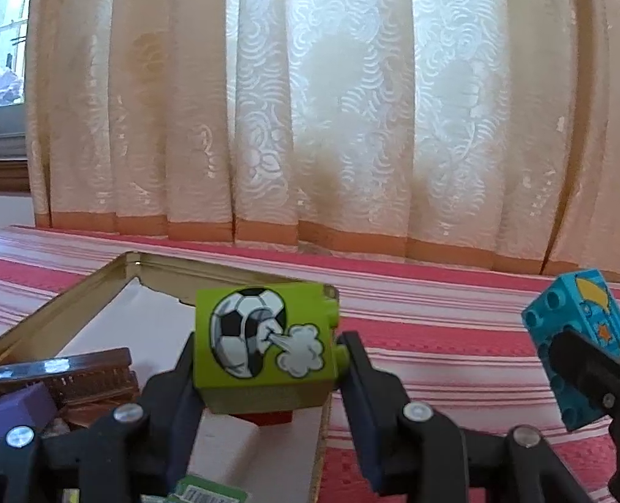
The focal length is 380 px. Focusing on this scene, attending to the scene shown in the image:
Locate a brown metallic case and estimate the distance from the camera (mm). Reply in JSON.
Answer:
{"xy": [63, 374], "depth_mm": 163}

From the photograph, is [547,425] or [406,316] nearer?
[547,425]

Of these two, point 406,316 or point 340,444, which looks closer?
point 340,444

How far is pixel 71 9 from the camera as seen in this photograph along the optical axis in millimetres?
363

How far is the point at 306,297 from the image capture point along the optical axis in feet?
0.359

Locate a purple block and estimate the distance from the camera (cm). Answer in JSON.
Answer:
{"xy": [11, 414], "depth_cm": 11.8}

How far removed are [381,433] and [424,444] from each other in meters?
0.010

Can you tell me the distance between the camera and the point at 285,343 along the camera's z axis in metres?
0.099

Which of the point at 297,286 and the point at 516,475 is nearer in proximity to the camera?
the point at 516,475

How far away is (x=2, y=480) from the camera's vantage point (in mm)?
44

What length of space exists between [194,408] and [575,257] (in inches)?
27.15

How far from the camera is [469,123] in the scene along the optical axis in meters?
0.465

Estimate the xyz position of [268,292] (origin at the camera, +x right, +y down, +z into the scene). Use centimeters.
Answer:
(-1.2, 1.2, 10.9)

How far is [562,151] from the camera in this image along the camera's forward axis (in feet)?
1.557

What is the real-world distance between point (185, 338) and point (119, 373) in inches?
3.94

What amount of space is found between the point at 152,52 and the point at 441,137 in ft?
1.347

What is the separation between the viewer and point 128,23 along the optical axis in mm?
385

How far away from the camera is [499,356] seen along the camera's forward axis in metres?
0.325

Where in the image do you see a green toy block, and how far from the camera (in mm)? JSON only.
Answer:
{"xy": [265, 346], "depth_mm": 98}

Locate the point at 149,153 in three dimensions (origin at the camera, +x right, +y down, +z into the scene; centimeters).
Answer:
(-21.9, -13.7, 46.9)
